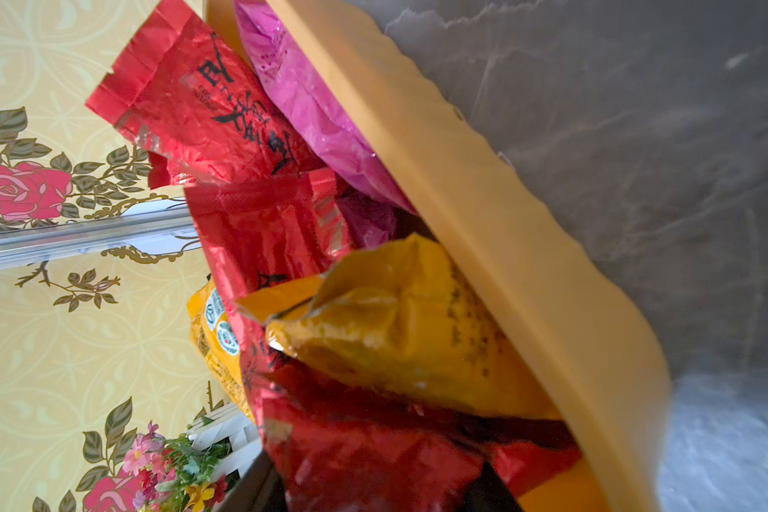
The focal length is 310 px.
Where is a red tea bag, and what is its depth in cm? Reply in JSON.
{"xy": [183, 98], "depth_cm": 12.2}
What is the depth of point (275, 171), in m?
0.133
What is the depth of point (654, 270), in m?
0.090
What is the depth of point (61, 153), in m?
0.445
